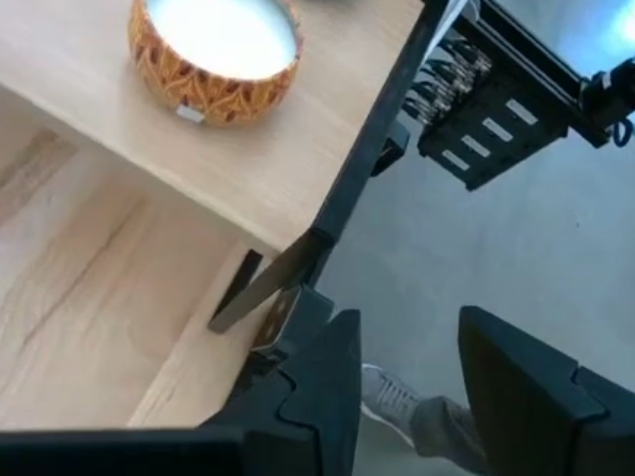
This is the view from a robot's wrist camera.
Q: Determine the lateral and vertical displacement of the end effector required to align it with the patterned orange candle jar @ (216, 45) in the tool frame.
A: 6.4 cm to the left, then 6.4 cm up
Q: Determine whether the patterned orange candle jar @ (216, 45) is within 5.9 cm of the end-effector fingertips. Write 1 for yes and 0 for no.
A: 0
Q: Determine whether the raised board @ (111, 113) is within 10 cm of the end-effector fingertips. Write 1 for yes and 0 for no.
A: 0
